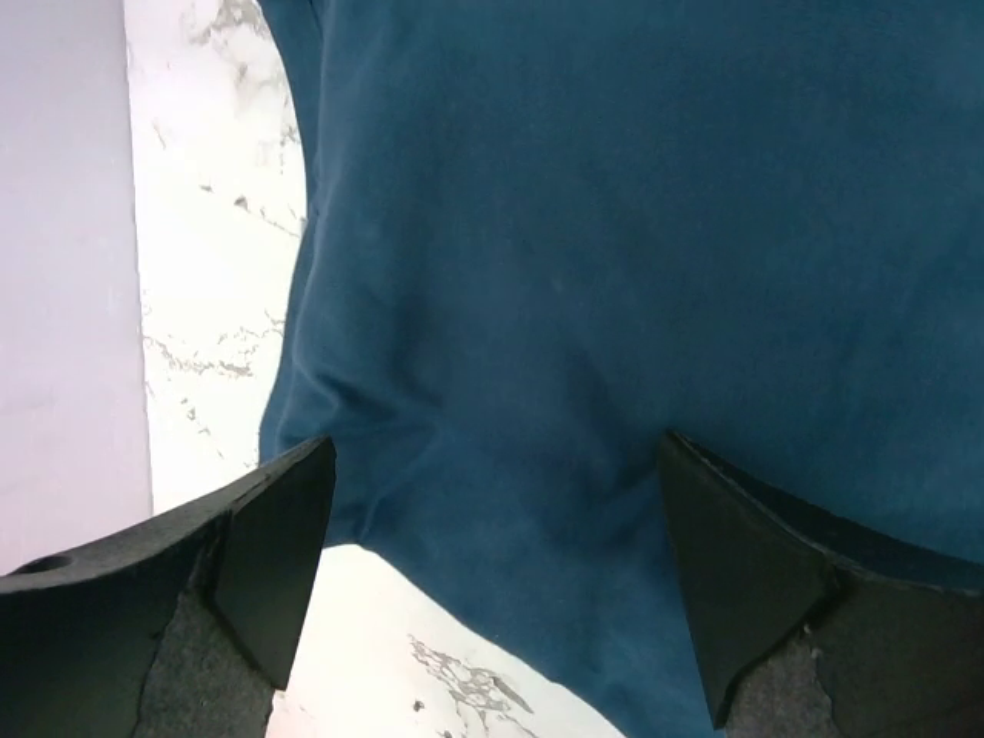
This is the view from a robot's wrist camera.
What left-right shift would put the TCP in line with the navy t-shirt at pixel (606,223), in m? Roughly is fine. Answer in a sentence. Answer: The horizontal offset in the image from the tool tip to the navy t-shirt is 0.03 m to the right.
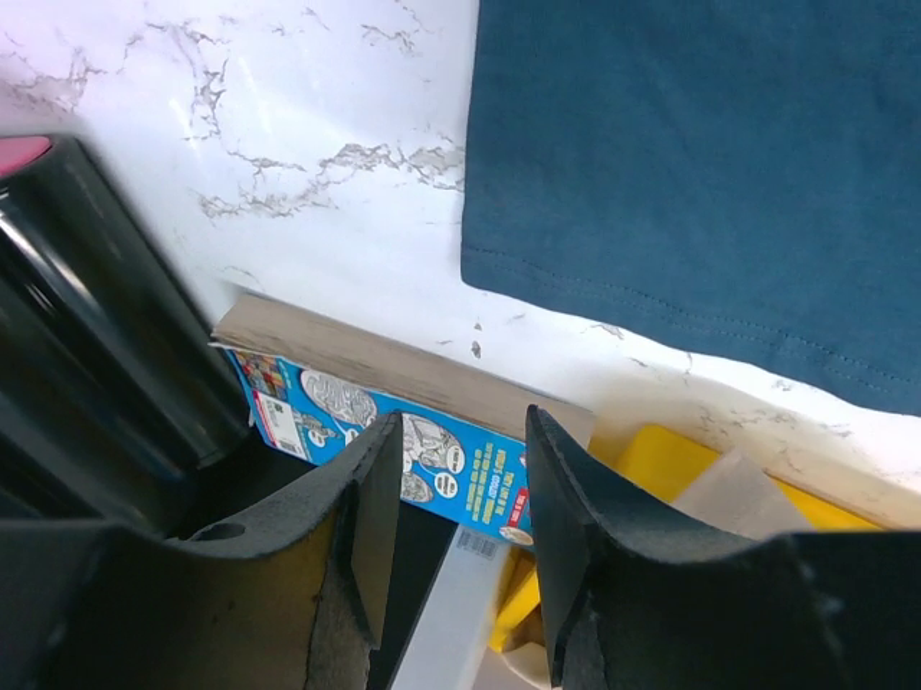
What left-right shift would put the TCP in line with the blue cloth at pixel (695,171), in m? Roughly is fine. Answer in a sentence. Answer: The horizontal offset in the image from the tool tip to the blue cloth is 0.07 m to the right.
